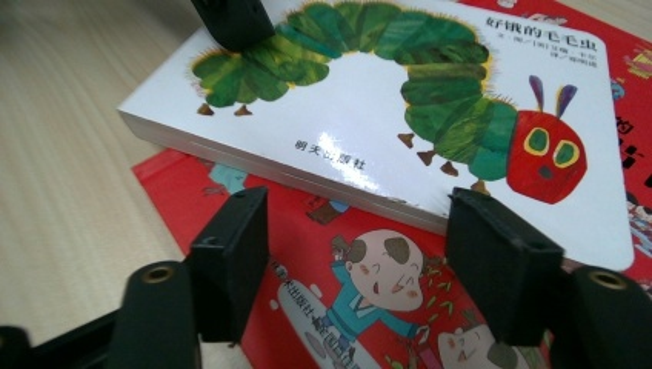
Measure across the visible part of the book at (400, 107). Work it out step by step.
True size ≈ 17.6 cm
Endpoints: (170, 57), (617, 155)
Apparent size = sqrt((617 - 170)^2 + (155 - 57)^2) = 458 px
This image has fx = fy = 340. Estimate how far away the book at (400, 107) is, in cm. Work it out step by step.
Distance from the camera = focal length * true size / apparent size = 340 * 17.6 / 458 = 13.1 cm
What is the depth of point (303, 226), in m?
0.12
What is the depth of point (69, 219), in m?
0.13
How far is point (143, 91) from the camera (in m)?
0.12
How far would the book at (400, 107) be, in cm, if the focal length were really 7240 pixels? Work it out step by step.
Distance from the camera = focal length * true size / apparent size = 7240 * 17.6 / 458 = 278.2 cm
